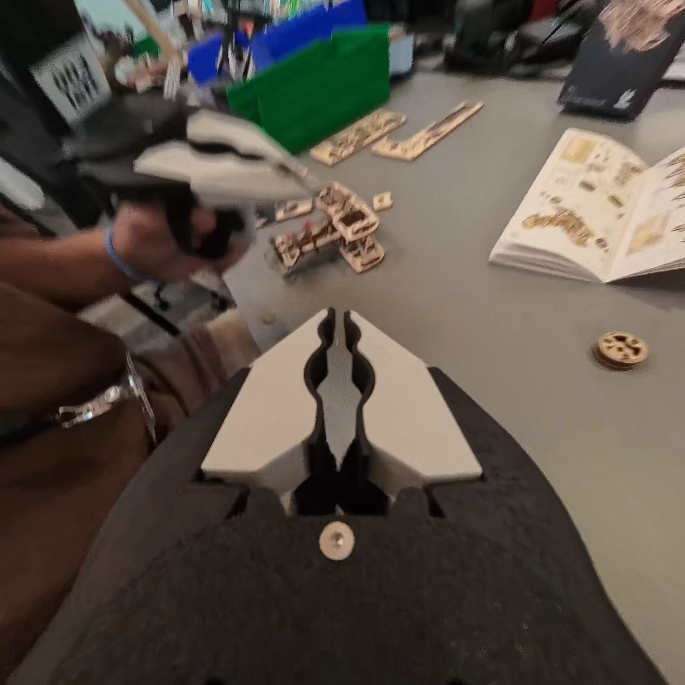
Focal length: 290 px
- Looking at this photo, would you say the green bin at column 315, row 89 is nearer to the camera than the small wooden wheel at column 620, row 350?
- No.
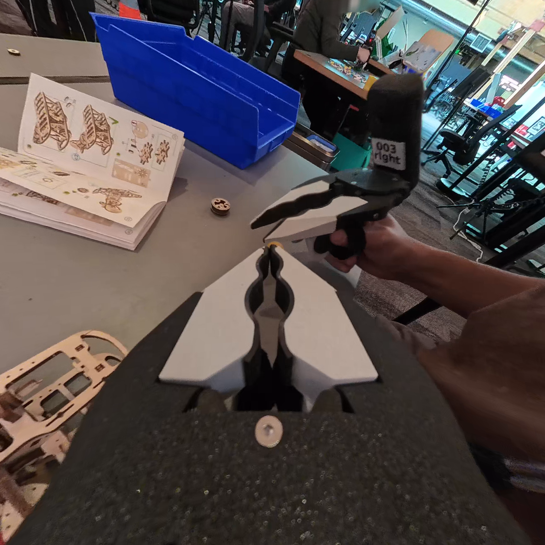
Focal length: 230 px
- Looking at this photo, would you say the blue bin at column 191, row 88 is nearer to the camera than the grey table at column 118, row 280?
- No.
